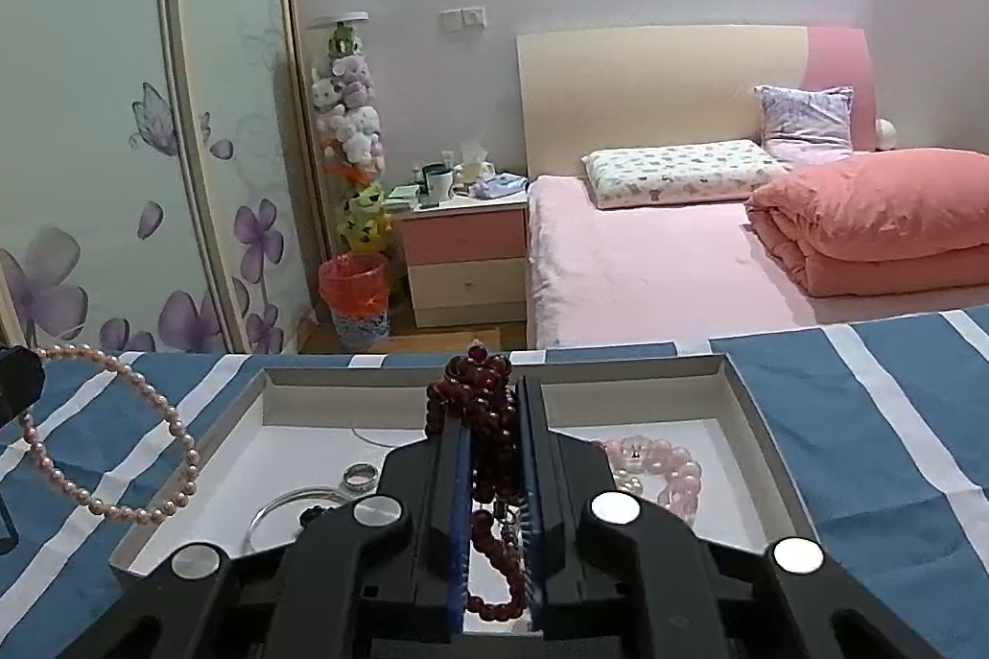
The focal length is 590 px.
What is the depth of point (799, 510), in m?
0.225
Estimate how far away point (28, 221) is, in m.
0.882
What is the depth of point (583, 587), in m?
0.067
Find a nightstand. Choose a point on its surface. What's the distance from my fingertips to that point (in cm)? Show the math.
Where the fingertips would meet: at (501, 409), depth ≈ 12.9 cm
Nightstand: at (466, 248), depth ≈ 207.8 cm
Ahead = object depth - fingertip depth = 207.8 - 12.9 = 194.9 cm
Right of the fingertips ≈ -10.4 cm
Down from the fingertips ≈ -2.7 cm
Straight-line distance = √(ahead² + right² + down²) = √(194.9² + (-10.4)² + (-2.7)²) = 195.2 cm
